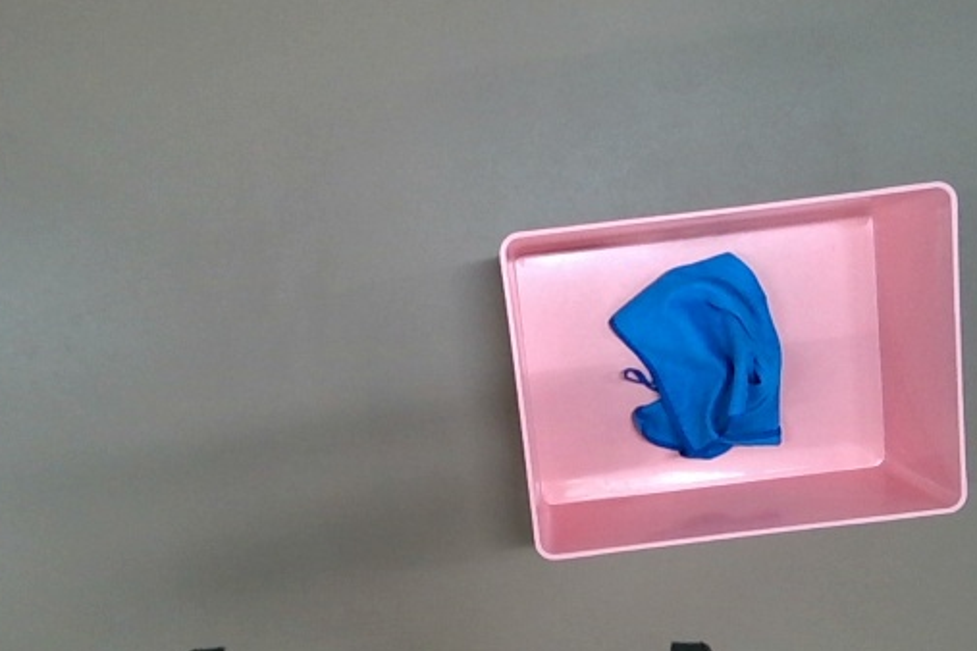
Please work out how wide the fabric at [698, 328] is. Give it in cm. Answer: 12.6 cm
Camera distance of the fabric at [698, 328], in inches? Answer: 23.8 in
